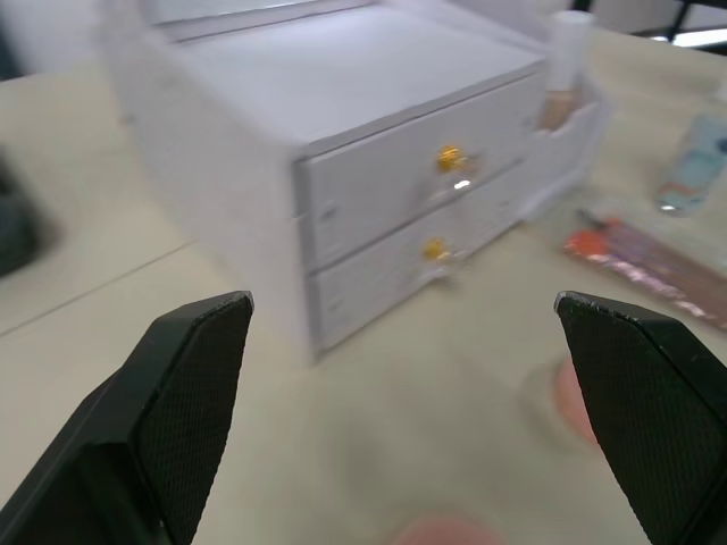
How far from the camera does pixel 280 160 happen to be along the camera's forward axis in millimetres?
160

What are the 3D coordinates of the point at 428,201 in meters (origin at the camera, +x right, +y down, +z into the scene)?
(0.032, -0.033, 0.213)

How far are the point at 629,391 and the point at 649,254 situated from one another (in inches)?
10.80

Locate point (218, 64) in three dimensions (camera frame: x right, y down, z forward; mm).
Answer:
(-71, -103, 223)

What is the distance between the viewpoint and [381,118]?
17.2 cm

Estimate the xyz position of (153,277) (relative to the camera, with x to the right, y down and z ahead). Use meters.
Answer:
(-0.130, 0.005, 0.280)

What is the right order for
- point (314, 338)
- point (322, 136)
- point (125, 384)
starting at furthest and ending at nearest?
1. point (314, 338)
2. point (322, 136)
3. point (125, 384)

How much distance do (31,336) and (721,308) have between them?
0.403 meters

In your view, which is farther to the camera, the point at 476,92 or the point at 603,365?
the point at 476,92

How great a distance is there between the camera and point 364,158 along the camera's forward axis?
0.172 metres

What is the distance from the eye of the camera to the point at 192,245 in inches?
11.79

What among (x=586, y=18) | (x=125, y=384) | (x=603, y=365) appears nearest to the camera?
(x=125, y=384)

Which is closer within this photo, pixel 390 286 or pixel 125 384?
pixel 125 384

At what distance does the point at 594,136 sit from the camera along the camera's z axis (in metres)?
0.337

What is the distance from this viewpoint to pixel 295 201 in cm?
16.6

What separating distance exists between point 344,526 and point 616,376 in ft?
0.438

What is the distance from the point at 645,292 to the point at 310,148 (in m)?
0.239

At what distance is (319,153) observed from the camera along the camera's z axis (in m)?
0.160

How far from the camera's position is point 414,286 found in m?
0.251

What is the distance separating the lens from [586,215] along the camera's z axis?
0.344m

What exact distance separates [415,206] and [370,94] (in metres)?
0.053

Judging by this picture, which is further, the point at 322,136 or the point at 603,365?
the point at 322,136
